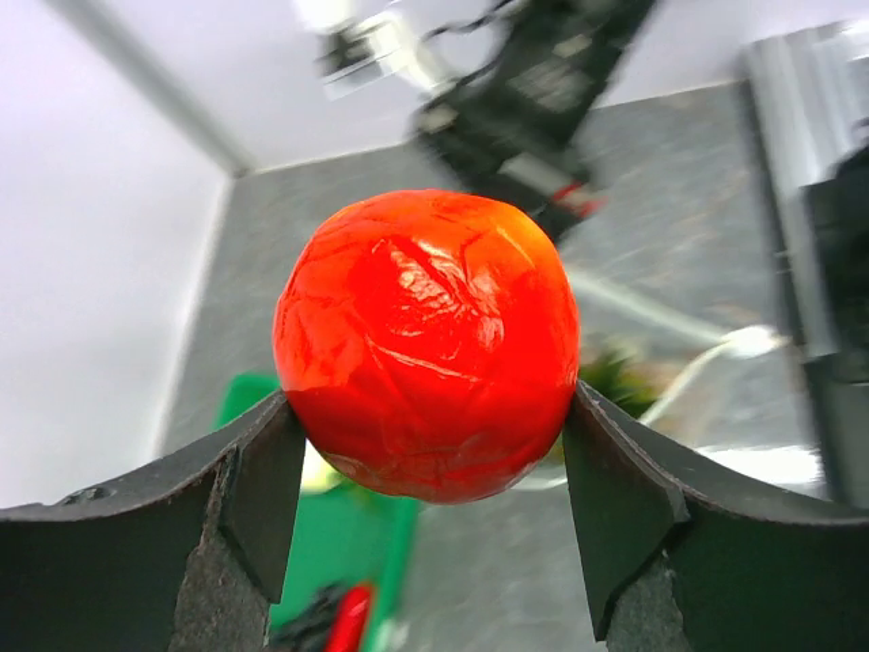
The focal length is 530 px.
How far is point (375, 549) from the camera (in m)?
0.521
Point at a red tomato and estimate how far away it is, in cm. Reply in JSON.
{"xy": [427, 333], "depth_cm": 10.5}
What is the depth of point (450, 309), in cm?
10.6
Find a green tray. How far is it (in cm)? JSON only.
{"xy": [350, 535], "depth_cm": 53.5}
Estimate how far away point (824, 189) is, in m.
0.508
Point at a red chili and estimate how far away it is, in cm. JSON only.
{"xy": [355, 607], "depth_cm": 47.9}
